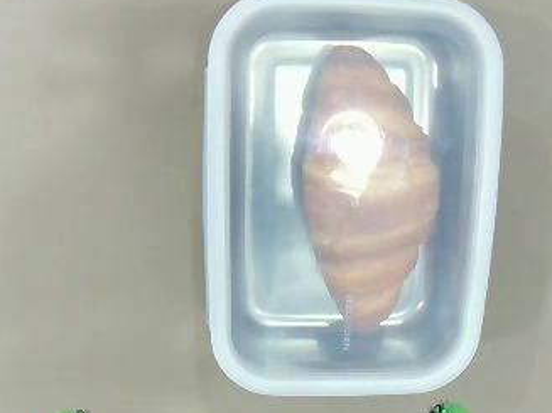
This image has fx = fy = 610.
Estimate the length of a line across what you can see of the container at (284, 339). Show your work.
Real size ≈ 14.0 cm
Opposite edges: (205, 192), (495, 192)
Size in pixels = 495 - 205 = 290 px
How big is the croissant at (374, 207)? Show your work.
Real size ≈ 13.0 cm
Opposite edges: (330, 51), (399, 296)
Size in pixels = √((399 - 330)² + (296 - 51)²) = 255 px
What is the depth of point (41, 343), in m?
0.357
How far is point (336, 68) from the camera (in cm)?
28.9
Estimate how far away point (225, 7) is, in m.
0.303
